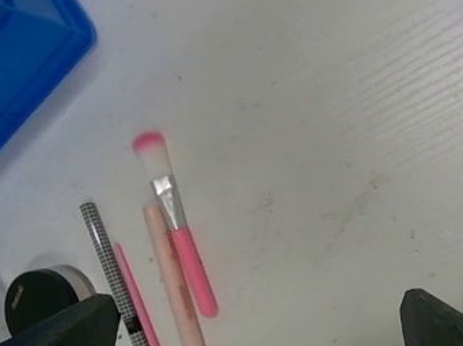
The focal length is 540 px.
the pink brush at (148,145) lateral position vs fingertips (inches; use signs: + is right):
-3.0
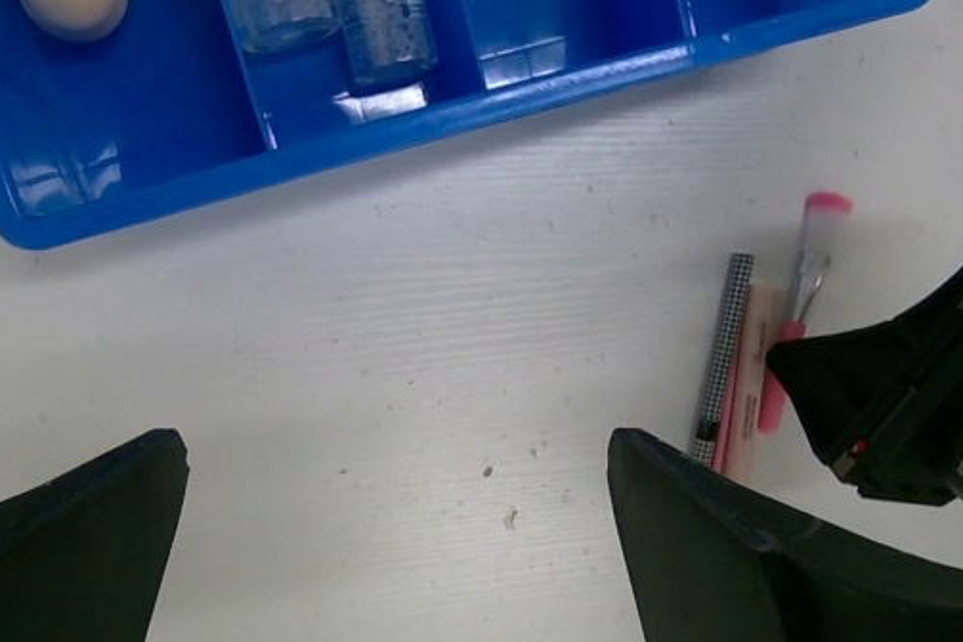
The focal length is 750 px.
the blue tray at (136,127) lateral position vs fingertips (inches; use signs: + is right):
-4.4
